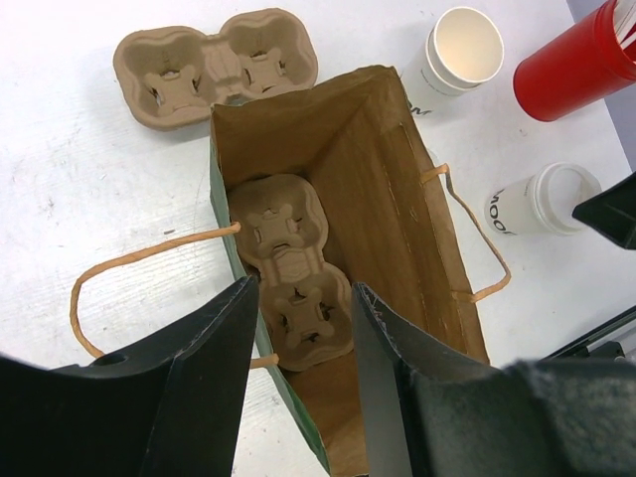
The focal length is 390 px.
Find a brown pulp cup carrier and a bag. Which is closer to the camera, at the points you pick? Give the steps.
Brown pulp cup carrier: pixel (173, 70), depth ≈ 44.5 cm
Bag: pixel (345, 134), depth ≈ 32.1 cm
Depths: 32.1 < 44.5
Closer to the camera: bag
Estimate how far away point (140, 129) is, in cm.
44.8
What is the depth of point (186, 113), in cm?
41.1
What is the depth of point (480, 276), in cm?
54.5
